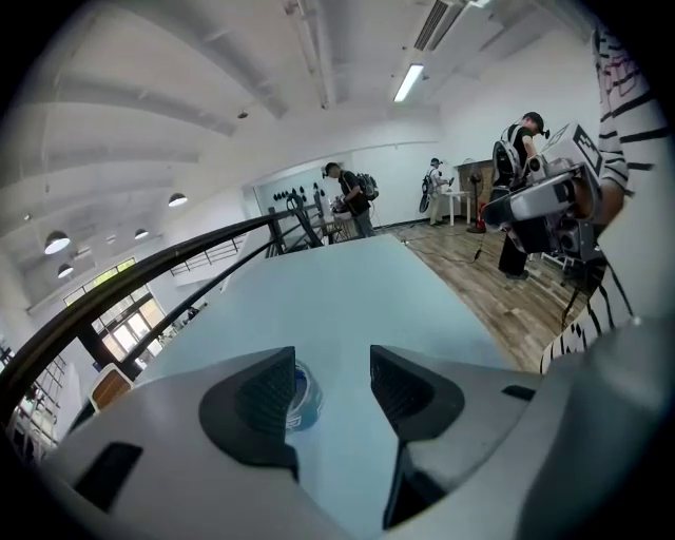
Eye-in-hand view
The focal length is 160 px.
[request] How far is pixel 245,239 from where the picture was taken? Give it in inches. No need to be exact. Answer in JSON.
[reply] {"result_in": 122}
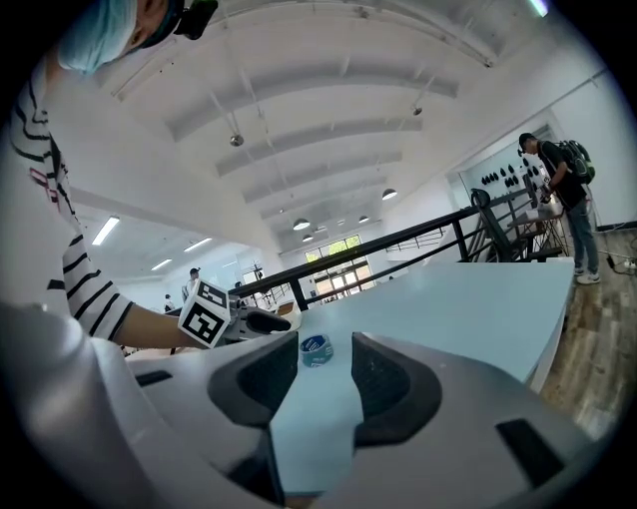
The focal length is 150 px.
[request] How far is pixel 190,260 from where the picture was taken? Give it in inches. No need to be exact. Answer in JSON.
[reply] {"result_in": 190}
